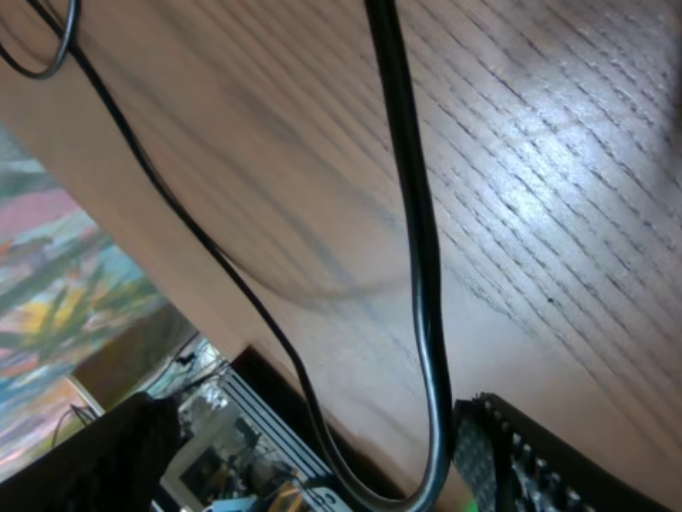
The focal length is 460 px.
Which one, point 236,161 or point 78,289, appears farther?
point 78,289

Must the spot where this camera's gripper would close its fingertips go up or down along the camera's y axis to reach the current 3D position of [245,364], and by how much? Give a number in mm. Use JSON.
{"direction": "down", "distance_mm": 44}

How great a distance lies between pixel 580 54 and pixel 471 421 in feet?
0.275

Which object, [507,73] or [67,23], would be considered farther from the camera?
[67,23]

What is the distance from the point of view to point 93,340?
3.894 ft

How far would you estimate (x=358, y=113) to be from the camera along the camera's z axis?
0.151 meters

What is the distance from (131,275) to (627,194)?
112.2 centimetres

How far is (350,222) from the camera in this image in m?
0.185

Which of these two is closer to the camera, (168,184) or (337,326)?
(337,326)

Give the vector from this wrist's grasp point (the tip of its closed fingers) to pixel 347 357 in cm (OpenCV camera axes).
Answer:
(0.9, 2.1, 15.4)

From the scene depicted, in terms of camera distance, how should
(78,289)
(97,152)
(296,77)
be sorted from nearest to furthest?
1. (296,77)
2. (97,152)
3. (78,289)

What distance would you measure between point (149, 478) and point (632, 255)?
128mm

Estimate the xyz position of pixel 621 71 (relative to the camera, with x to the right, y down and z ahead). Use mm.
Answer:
(61, -40, 102)

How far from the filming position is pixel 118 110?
0.247m

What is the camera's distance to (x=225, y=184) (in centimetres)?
22.5

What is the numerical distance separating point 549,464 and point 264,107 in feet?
0.497

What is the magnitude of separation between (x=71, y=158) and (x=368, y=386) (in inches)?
10.74

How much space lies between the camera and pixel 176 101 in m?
0.210

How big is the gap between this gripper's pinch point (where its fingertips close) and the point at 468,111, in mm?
91

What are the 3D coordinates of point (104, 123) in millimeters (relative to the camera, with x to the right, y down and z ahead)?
(-142, -80, 268)

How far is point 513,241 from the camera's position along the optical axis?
14.4 centimetres

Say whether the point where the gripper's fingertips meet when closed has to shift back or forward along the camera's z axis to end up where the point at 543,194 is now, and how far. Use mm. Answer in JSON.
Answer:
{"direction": "forward", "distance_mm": 34}

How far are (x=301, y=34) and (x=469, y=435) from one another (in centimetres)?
12.5

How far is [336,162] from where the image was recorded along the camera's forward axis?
171 mm

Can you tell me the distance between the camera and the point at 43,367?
41.54 inches

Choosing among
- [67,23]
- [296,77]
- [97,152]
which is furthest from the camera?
[97,152]

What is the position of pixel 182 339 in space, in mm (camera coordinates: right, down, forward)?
(-606, 317, 1729)
